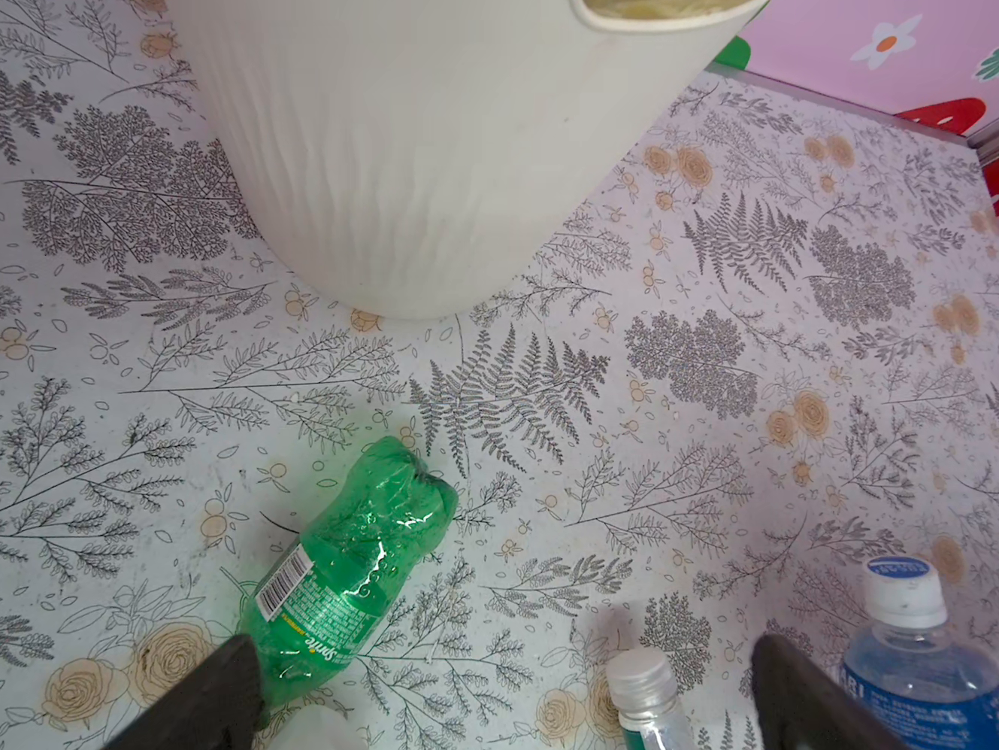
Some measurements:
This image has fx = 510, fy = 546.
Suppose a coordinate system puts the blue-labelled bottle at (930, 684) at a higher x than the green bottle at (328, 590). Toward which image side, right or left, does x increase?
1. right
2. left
1. right

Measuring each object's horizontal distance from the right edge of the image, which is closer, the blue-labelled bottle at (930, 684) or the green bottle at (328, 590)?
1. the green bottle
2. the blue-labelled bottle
2. the blue-labelled bottle

